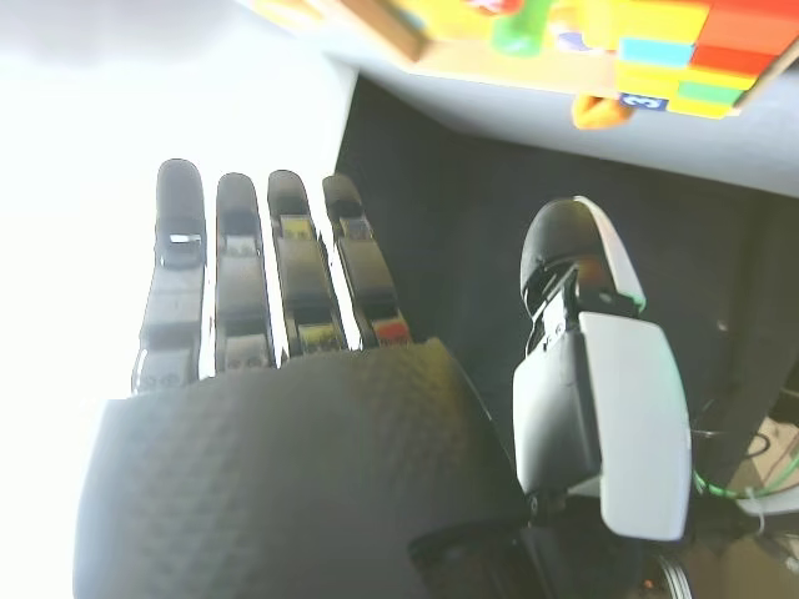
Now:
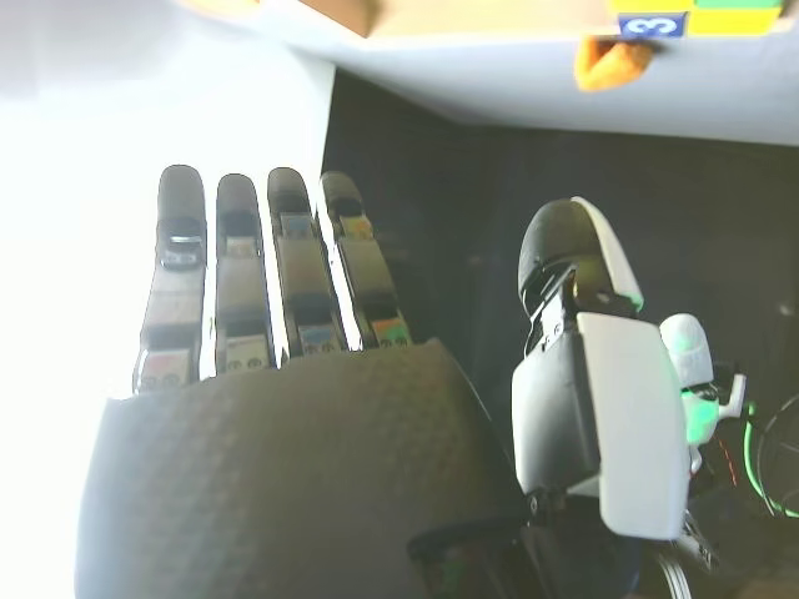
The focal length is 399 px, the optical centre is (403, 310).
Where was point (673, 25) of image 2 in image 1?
[657, 104]
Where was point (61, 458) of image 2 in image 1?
[79, 414]
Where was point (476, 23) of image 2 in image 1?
[508, 72]
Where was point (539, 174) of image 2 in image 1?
[524, 187]
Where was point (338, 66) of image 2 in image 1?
[361, 73]
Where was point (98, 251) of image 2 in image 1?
[134, 222]
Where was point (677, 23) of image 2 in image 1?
[659, 103]
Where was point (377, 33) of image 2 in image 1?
[424, 62]
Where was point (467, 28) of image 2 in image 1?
[500, 75]
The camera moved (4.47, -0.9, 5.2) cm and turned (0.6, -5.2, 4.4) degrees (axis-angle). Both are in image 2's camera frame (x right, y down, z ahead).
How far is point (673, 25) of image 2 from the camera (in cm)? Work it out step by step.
Same point in image 1: (657, 104)
Lens distortion: too large to triangulate
Depth by eye ≈ 16.4 cm
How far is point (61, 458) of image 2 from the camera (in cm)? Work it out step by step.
Same point in image 1: (79, 414)
Lens distortion: too large to triangulate
Depth by eye ≈ 36.9 cm
